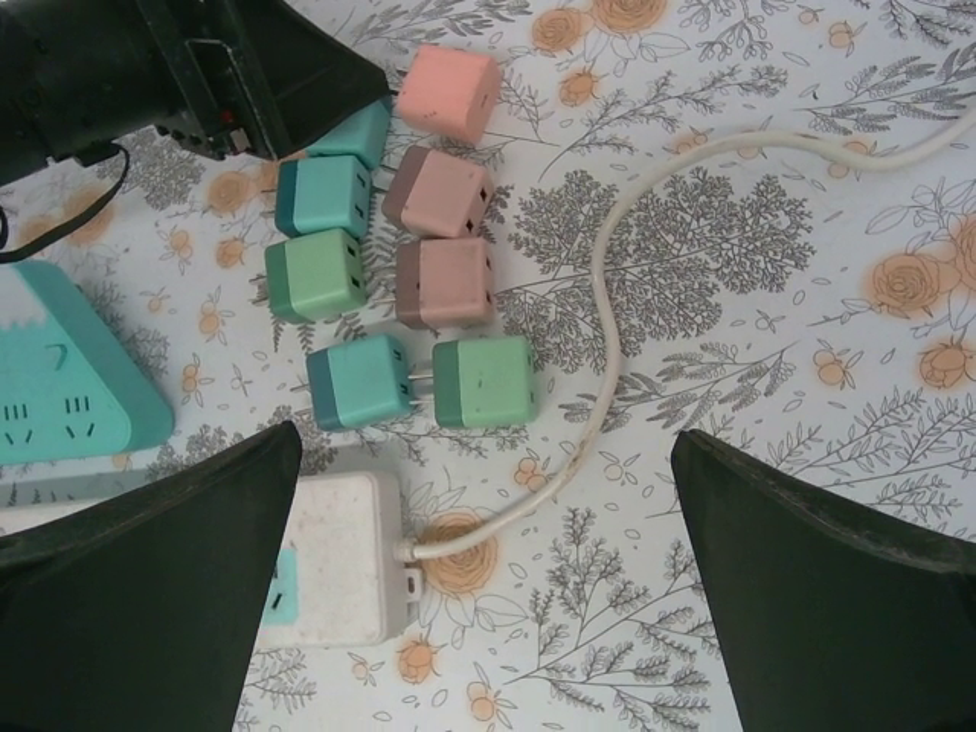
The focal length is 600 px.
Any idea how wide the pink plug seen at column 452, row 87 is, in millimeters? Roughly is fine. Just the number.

49

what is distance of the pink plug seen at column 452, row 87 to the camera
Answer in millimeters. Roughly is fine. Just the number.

309

